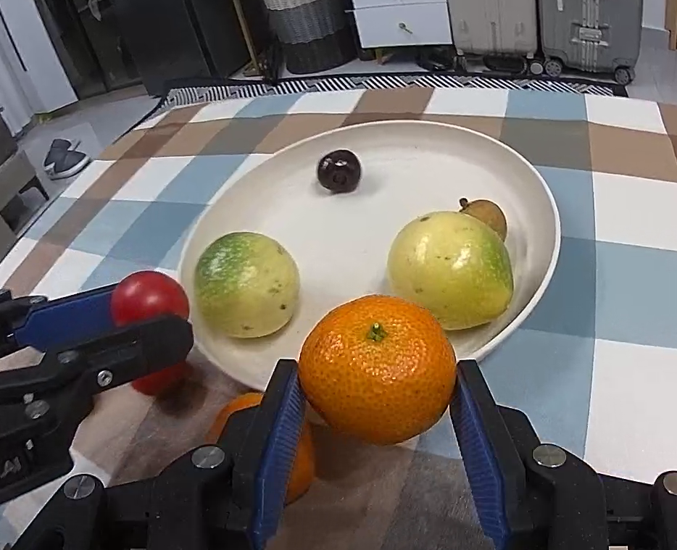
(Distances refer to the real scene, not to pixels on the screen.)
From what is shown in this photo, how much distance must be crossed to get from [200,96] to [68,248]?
67.21 inches

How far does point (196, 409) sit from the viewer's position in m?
0.198

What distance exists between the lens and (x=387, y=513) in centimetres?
14.6

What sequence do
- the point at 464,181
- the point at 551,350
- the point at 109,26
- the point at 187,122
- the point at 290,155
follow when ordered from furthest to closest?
the point at 109,26 → the point at 187,122 → the point at 290,155 → the point at 464,181 → the point at 551,350

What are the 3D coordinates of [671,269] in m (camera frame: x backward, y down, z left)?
(-0.179, -0.002, -0.167)

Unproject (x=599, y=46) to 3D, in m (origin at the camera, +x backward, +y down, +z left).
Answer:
(-1.086, -0.721, -0.805)

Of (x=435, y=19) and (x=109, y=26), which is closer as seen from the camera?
(x=435, y=19)

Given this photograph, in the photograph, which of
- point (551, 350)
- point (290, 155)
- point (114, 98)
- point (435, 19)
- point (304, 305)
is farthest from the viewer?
point (114, 98)

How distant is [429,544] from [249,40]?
2.014m

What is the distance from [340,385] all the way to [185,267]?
0.156 metres

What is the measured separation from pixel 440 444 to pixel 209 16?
1.993 meters

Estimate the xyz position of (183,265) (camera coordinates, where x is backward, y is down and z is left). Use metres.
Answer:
(-0.229, -0.005, 0.084)

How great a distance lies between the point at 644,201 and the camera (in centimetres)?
21.4

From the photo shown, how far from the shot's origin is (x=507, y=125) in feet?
0.970

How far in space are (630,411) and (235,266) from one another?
0.174 meters

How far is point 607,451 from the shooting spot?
13.6cm

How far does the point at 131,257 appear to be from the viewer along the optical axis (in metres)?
0.298

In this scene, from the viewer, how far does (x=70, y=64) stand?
222.3 centimetres

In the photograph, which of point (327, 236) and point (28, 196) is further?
point (28, 196)

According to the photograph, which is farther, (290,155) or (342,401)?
(290,155)

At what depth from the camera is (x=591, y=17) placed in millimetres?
1032

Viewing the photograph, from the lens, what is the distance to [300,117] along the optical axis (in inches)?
14.95
